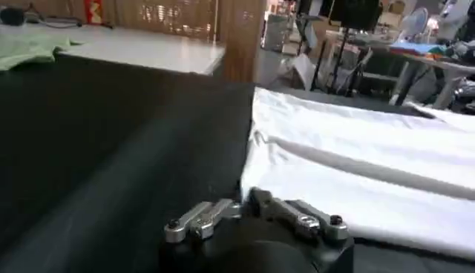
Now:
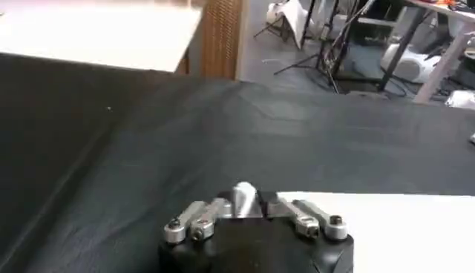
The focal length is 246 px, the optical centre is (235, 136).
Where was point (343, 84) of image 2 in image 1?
hidden
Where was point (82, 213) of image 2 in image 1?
[156, 121]
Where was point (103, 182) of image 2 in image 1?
[166, 113]
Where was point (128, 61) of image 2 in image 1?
[173, 69]
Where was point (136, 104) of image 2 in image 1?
[181, 86]
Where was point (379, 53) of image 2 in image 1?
[384, 102]
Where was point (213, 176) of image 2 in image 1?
[232, 117]
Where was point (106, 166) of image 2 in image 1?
[167, 107]
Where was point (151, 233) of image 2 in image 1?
[196, 132]
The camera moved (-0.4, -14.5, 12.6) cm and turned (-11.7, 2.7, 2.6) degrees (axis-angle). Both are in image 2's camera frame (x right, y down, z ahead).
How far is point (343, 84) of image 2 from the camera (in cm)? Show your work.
In image 1: hidden, so can't triangulate
Depth by eye ~ 228.9 cm
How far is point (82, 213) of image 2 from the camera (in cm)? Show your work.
In image 1: (156, 121)
Lens distortion: small
With the camera's turn undone = (156, 121) rotated by (11.7, -2.7, -2.6) degrees = (138, 73)
Shift in y = 73 - 213 = -140 px
Pixels from centre = 73 - 136 = -63 px
Depth = (focal length * move down - pixels from centre * move ahead) / shift = (246 * (-14.5) - (-63) * 12.6) / (-140) = (-3567 - (-793.8)) / (-140) = -2773.2 / (-140) = 19.8 cm
